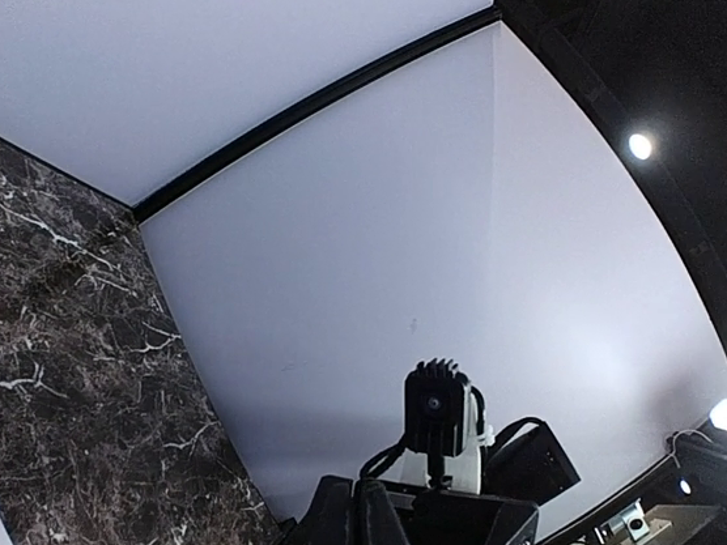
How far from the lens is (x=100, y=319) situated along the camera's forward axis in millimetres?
566

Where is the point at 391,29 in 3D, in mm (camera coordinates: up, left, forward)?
(498, -61, 829)

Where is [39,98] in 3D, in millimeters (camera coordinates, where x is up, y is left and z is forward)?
(257, 479, 509)

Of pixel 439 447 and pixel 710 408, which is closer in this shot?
pixel 439 447

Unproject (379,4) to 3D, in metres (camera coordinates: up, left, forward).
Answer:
(0.502, -0.034, 0.740)

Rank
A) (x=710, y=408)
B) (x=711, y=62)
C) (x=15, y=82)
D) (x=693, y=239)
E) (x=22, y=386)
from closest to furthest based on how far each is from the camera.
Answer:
(x=22, y=386) → (x=15, y=82) → (x=710, y=408) → (x=711, y=62) → (x=693, y=239)

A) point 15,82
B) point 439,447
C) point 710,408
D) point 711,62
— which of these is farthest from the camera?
point 711,62

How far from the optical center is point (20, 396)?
1.157 ft

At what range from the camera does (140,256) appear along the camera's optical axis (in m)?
0.794

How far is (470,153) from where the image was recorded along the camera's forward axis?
0.861 meters

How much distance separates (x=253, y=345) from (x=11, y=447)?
558 mm

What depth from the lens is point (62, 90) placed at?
1.724ft

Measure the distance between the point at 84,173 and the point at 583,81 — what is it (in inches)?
106.99

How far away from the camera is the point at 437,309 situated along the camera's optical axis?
2.682ft

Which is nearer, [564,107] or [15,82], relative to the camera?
[15,82]

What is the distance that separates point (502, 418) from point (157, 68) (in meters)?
0.842

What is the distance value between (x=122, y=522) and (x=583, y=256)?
85.2cm

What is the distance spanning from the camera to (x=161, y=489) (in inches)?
19.42

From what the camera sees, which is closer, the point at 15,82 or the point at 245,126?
the point at 15,82

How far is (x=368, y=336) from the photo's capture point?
2.712ft

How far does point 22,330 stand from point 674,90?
2.723m

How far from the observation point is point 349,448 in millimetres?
793

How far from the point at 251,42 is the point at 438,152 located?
41.9 cm
